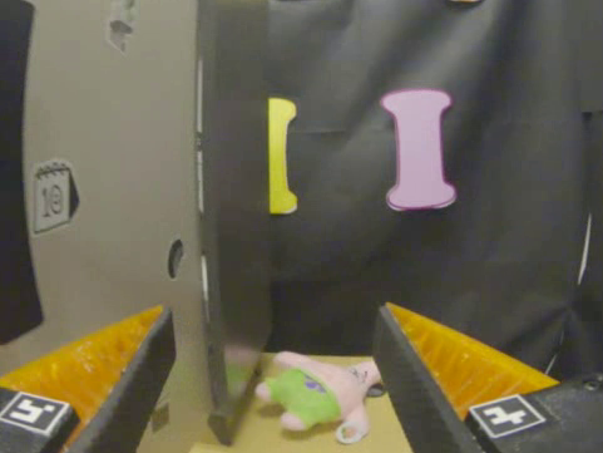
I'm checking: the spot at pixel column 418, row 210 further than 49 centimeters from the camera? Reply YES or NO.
YES.
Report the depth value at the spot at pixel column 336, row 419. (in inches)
22.2
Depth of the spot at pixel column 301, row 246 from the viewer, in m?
0.959
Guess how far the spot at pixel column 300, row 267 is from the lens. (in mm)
972
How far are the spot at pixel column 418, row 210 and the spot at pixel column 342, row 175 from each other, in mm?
198
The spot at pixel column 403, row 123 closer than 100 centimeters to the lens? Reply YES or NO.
YES.
